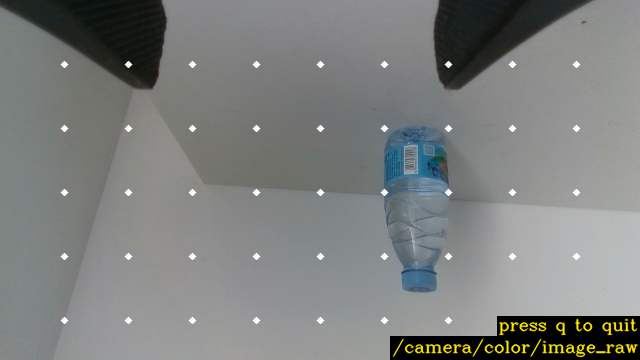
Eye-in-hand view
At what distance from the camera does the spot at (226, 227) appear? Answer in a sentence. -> The distance from the camera to the spot at (226, 227) comes out to 65.5 cm.
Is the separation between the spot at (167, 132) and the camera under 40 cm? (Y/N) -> N
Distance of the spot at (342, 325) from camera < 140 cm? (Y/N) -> Y
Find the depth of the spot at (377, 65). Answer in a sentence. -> Along the camera's viewing axis, the spot at (377, 65) is 40.3 cm out.
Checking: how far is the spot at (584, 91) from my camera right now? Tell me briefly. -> The spot at (584, 91) sits 40.8 cm from the camera.
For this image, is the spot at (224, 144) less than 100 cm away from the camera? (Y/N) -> Y
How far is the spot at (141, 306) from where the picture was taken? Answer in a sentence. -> Seen from the camera, the spot at (141, 306) lies at a depth of 60.2 cm.
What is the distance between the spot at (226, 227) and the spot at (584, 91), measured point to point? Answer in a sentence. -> The distance from the spot at (226, 227) to the spot at (584, 91) is 47.1 cm.
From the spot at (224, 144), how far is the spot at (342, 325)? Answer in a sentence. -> The straight-line distance between the spot at (224, 144) and the spot at (342, 325) is 27.9 cm.
